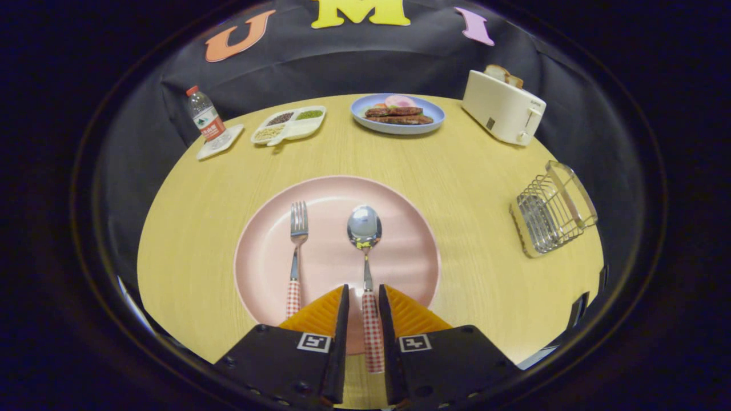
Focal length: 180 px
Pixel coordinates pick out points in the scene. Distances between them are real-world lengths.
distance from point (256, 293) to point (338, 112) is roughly 44.2 cm
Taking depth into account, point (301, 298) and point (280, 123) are 39.4 cm apart.
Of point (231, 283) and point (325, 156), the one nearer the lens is point (231, 283).
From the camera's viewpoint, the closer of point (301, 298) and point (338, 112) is point (301, 298).
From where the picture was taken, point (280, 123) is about 33.2 cm away.
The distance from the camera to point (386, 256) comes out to 17.3 cm.
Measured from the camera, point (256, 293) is 13.4 cm away.
